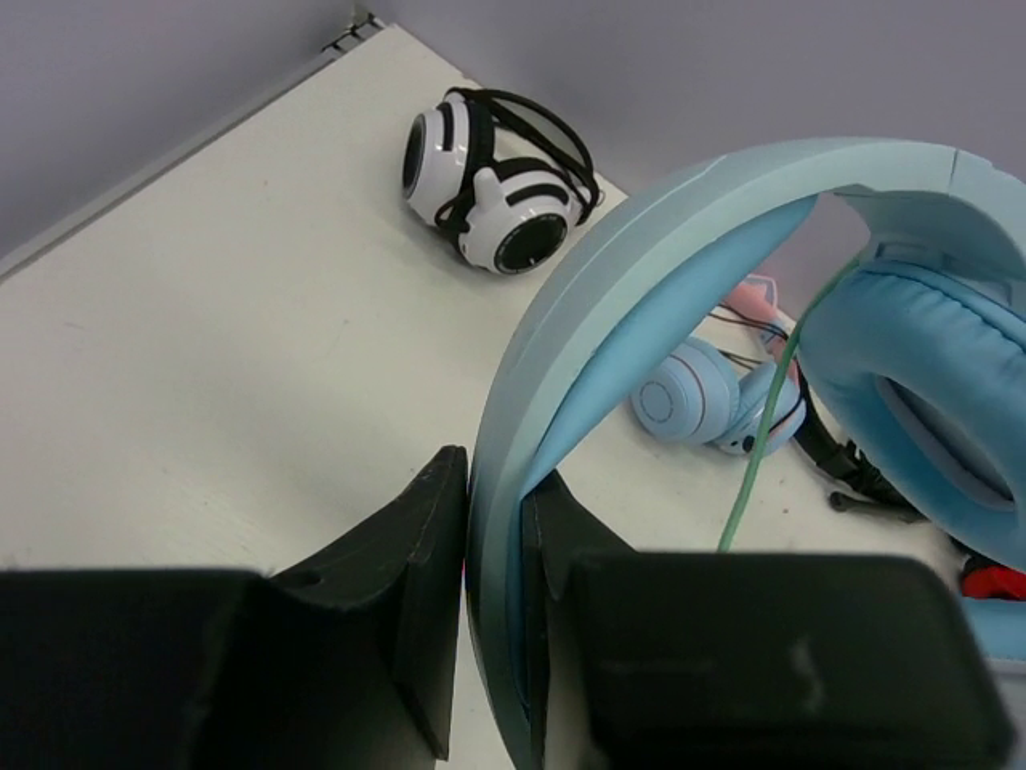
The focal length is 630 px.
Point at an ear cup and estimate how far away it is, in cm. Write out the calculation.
Location: (685, 401)
Edges: (654, 436), (726, 363)
Apparent size = sqrt((726 - 654)**2 + (436 - 363)**2) = 103 px
True size ~ 7.8 cm
Distance = focal length * true size / apparent size = 630 * 7.8 / 103 = 47.7 cm
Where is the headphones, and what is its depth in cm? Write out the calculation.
Location: (507, 212)
Edges: (432, 109), (562, 240)
Apparent size = sqrt((562 - 432)**2 + (240 - 109)**2) = 185 px
True size ~ 13.9 cm
Distance = focal length * true size / apparent size = 630 * 13.9 / 185 = 47.3 cm
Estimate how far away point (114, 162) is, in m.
0.47
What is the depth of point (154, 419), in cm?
39.3
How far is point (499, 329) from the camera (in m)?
0.51
